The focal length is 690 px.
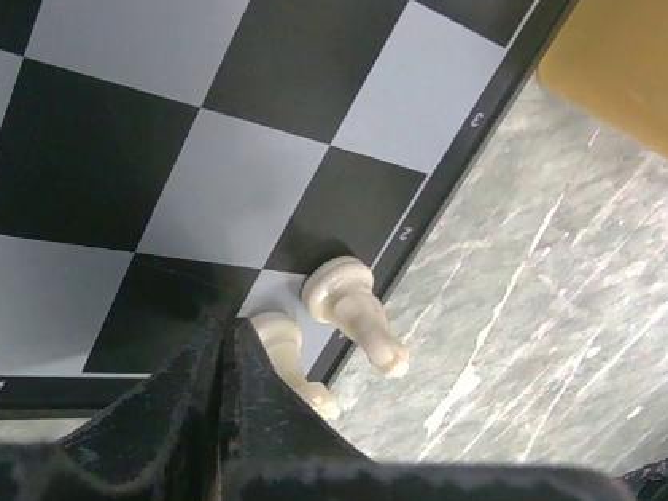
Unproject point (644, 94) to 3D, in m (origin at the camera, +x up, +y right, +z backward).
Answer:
(0.035, 0.069, -0.162)

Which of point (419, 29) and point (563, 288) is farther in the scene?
point (563, 288)

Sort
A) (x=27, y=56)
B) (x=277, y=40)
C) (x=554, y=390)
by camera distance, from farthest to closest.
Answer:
(x=554, y=390) > (x=277, y=40) > (x=27, y=56)

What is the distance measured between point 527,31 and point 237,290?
0.274ft

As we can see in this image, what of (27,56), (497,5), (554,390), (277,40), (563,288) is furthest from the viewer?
(554,390)

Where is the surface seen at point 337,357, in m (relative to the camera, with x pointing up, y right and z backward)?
(-0.029, 0.001, -0.188)

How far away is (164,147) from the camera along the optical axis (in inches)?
4.69

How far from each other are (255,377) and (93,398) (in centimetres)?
6.1

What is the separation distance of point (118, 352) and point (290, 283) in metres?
0.042

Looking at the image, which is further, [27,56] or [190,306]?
[190,306]

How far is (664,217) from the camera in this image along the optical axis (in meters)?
0.276

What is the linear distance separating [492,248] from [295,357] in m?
0.093

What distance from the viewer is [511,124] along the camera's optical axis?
0.639 ft

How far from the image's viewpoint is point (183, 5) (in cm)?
10.6

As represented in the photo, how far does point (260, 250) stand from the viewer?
0.483ft

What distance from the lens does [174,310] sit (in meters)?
0.144

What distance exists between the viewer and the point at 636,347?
0.343 m

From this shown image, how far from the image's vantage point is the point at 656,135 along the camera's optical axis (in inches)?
6.41

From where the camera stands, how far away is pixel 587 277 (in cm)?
27.3

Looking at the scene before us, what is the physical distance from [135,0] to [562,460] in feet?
1.177

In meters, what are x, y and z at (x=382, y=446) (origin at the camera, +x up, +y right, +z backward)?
(-0.075, 0.018, -0.269)

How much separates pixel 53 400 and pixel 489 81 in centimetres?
11.7

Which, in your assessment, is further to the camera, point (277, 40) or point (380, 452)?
point (380, 452)
